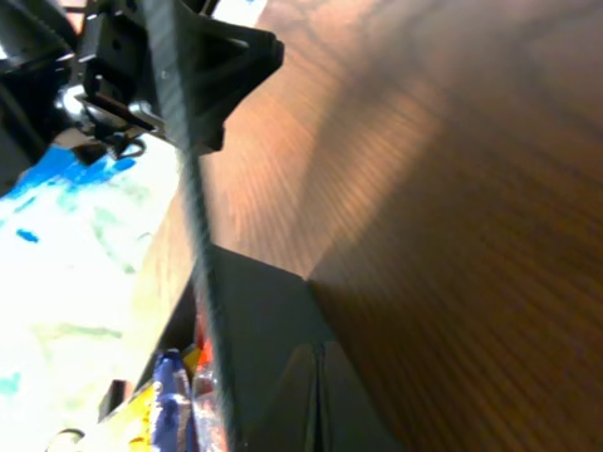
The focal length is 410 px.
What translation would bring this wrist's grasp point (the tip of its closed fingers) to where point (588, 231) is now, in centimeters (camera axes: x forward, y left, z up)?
(4.4, -9.8, 3.2)

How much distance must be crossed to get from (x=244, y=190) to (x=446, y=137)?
31.6cm

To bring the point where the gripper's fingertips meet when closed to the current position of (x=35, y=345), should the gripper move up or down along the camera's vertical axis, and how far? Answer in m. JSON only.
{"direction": "down", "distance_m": 0.298}

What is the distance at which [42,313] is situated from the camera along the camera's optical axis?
1.126m

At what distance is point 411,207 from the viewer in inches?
8.80

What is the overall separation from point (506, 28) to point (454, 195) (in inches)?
3.63

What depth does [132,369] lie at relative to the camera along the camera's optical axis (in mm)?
699

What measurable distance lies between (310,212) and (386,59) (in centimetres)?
13.0

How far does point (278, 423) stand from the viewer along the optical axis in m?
0.063

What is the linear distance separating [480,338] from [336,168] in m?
0.182

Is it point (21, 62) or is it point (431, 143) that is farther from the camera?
point (21, 62)

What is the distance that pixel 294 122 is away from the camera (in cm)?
42.5

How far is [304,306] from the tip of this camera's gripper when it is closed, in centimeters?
16.7

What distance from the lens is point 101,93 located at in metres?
0.224

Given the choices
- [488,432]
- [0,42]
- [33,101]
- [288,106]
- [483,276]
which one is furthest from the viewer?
[288,106]

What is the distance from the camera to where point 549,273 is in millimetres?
146

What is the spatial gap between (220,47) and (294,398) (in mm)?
203

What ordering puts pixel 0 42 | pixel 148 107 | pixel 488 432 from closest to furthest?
pixel 488 432 → pixel 148 107 → pixel 0 42

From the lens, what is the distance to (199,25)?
8.71 inches

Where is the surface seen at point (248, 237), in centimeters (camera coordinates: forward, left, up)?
(42.8, 5.5, -1.2)

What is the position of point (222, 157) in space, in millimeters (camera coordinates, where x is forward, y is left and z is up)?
(645, 123, 108)

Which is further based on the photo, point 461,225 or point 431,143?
point 431,143

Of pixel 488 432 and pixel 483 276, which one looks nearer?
pixel 488 432

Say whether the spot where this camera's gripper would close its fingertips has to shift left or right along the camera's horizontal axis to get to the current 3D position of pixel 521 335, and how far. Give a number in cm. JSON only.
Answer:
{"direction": "right", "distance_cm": 7.9}

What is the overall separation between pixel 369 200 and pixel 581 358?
15.3 cm

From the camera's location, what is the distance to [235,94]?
227 mm

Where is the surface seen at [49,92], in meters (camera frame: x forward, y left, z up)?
(0.279, 0.172, 0.091)
